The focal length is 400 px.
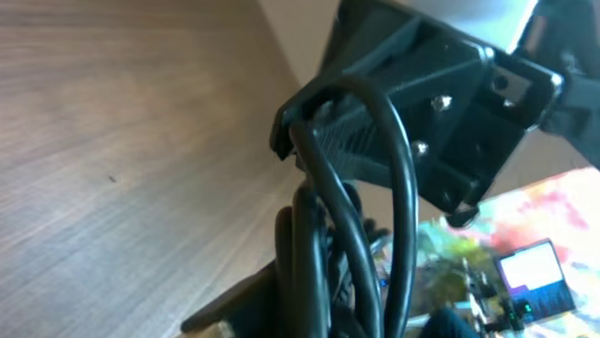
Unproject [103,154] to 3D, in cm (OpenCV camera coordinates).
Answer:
(-16.6, -1.2, 34.1)

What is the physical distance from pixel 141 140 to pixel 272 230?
21.8 cm

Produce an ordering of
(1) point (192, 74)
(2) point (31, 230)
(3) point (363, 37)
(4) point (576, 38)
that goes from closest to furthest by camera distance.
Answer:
(3) point (363, 37) < (4) point (576, 38) < (2) point (31, 230) < (1) point (192, 74)

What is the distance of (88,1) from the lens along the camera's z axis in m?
0.393

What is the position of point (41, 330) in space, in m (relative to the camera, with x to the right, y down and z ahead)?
(-0.163, 0.101, 0.251)

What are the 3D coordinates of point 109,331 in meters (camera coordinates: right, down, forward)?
(-0.138, 0.118, 0.288)

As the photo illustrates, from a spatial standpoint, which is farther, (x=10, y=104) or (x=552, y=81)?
(x=10, y=104)

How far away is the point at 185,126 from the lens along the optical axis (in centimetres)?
45.4

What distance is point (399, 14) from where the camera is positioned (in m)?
0.156

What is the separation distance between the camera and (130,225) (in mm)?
338

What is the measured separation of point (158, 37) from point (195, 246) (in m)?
0.249

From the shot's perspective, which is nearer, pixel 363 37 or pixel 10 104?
pixel 363 37

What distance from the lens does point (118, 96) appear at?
380mm

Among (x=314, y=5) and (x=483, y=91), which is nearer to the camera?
(x=483, y=91)

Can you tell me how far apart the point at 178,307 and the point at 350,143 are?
10.92 inches

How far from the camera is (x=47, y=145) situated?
300 mm

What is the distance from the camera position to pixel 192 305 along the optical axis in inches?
14.43

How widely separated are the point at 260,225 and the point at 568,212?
2.355m

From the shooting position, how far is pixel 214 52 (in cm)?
57.3

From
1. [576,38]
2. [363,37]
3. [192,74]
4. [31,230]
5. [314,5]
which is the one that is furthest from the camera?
[314,5]

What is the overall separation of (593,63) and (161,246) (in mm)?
344

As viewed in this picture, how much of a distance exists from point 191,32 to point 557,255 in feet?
8.170

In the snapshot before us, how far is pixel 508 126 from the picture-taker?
165 millimetres
